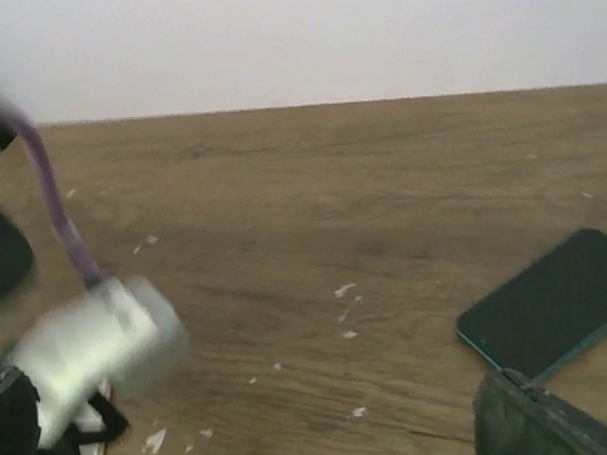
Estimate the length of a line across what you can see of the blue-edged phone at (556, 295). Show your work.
True span ≈ 7.3 cm
Endpoints: (534, 263), (591, 344)
Span in the image = √((591 - 534)² + (344 - 263)²) = 99 px
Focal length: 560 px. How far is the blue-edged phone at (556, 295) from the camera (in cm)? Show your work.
Distance = focal length · true span / span in the image = 560 · 7.3 / 99 = 41.3 cm
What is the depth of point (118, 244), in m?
0.635
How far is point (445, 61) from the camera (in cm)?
61.7
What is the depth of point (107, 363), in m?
0.244
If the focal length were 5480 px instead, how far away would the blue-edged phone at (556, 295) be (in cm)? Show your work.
Distance = focal length · true span / span in the image = 5480 · 7.3 / 99 = 404.1 cm
